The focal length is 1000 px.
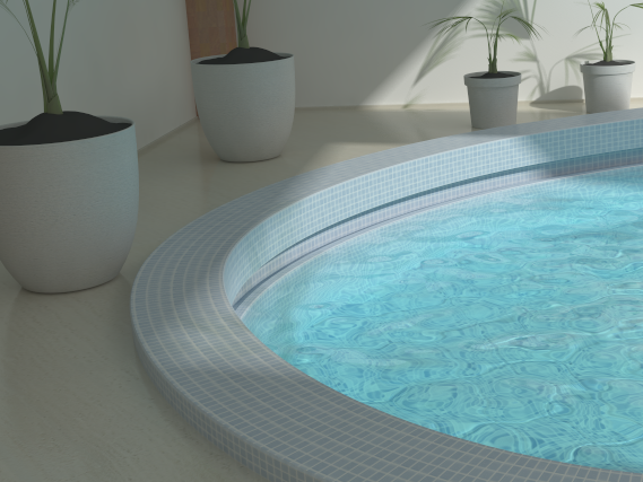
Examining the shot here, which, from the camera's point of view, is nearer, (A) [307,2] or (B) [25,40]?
(B) [25,40]

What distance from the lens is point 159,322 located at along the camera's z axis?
3.58 m

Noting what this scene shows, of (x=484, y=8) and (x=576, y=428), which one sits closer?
(x=576, y=428)

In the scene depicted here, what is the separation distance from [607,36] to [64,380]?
5234 mm

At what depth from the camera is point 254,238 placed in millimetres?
4674

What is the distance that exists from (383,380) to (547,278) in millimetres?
1302

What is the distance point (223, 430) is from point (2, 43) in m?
3.13

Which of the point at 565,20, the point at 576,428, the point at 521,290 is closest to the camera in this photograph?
the point at 576,428

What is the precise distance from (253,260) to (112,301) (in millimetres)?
804

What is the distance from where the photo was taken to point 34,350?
363cm

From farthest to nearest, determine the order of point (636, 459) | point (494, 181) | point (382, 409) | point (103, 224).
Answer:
point (494, 181), point (103, 224), point (382, 409), point (636, 459)

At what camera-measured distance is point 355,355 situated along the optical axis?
4.02 metres

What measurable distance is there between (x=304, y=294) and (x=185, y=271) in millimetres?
804

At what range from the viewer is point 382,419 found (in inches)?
108

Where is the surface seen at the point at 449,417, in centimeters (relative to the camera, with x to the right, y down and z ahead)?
(44, 60, 345)

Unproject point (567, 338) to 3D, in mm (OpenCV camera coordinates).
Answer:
(994, 393, 4008)

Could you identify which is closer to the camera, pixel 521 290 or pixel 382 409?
pixel 382 409

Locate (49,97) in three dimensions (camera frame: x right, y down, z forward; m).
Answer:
(-1.10, -0.59, 4.16)

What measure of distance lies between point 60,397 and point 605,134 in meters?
4.46

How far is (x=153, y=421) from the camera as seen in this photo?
302cm

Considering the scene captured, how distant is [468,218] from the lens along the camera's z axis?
578cm

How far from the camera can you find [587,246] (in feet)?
16.8

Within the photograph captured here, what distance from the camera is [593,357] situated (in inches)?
150
